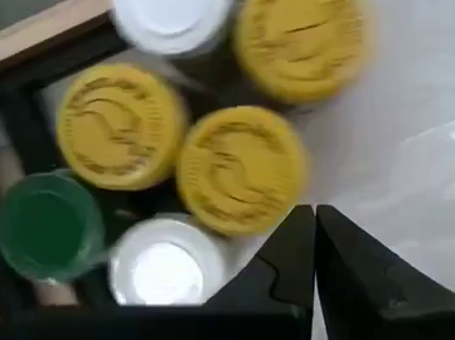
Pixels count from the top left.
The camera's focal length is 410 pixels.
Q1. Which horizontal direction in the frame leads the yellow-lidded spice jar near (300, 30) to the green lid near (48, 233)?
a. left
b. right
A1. a. left

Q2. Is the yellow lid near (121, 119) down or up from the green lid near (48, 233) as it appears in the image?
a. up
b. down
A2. a. up

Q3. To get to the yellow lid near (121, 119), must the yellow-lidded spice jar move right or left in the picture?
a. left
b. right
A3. a. left

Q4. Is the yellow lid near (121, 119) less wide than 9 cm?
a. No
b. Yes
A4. b. Yes

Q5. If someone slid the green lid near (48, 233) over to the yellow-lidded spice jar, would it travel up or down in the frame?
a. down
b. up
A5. b. up

